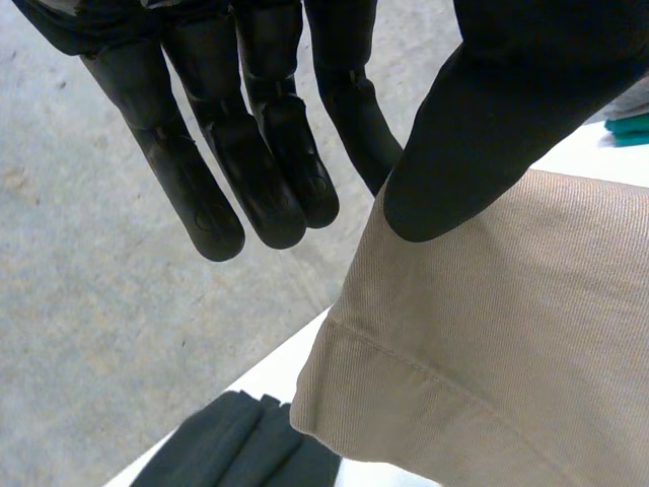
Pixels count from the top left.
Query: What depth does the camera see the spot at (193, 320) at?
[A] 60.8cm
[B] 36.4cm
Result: A
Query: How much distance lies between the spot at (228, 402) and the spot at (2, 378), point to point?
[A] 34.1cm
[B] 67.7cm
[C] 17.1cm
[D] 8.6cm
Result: A
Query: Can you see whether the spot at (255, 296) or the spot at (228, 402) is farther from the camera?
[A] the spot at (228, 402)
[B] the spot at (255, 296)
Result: B
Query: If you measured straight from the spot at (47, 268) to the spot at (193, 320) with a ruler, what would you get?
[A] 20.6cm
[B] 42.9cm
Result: A
